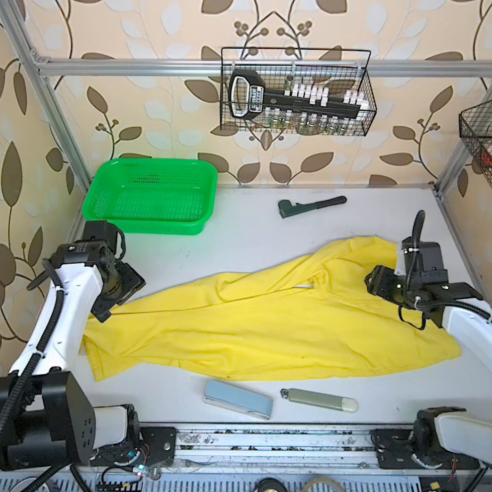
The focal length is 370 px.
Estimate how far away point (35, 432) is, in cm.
42.5
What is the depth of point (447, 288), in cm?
62.6
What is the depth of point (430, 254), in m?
0.672
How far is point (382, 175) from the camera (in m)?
1.236
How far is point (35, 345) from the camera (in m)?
0.450
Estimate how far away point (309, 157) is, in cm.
118.1
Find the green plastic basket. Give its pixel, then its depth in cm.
(132, 196), 120.5 cm
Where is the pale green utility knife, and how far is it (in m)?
(325, 401), 0.811 m
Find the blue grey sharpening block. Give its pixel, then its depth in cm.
(219, 392), 78.7 cm
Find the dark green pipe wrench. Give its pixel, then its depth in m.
(286, 209), 1.156 m
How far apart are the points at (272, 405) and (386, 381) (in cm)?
27.3
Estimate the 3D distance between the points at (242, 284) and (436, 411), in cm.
50.2
